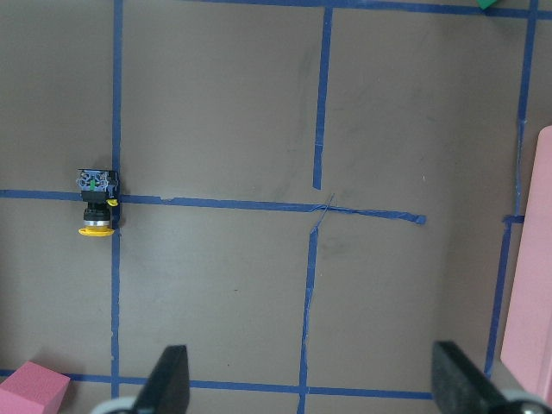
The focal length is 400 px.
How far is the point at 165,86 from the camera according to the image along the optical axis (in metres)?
0.467

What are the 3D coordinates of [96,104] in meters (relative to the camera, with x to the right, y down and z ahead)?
(-0.213, -0.122, 0.470)

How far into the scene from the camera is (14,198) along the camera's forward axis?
1.596 ft

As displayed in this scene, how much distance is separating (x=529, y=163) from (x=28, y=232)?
0.611 metres

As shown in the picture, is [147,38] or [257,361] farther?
[257,361]

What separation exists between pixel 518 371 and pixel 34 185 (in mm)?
614

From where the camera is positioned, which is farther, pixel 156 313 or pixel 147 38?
pixel 156 313

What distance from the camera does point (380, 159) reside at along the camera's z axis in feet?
1.561

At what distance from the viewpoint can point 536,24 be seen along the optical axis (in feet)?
1.490

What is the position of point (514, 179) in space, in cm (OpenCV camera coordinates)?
(28.3, -3.4, 47.7)

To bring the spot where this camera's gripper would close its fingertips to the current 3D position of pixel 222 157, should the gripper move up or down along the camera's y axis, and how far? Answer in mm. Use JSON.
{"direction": "up", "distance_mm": 119}

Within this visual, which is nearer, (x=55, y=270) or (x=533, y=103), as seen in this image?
(x=533, y=103)

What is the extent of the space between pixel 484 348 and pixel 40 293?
1.847 feet

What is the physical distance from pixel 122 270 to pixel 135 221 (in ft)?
0.213

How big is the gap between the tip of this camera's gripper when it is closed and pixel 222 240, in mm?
340

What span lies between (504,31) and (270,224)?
35.0cm

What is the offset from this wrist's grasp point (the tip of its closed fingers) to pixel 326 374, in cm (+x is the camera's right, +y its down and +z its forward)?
(5.1, 15.5, 35.2)

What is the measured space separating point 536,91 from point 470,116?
0.262ft

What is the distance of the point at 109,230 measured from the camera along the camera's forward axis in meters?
0.469

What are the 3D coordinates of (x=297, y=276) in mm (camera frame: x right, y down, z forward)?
(26, 84, 495)

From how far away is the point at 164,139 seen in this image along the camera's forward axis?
47.5 centimetres

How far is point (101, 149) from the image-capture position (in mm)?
478

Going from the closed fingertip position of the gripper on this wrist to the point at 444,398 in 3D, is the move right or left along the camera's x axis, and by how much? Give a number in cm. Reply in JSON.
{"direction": "right", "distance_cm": 4.4}

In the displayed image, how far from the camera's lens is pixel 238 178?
48.0 cm

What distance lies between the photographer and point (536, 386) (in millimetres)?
421
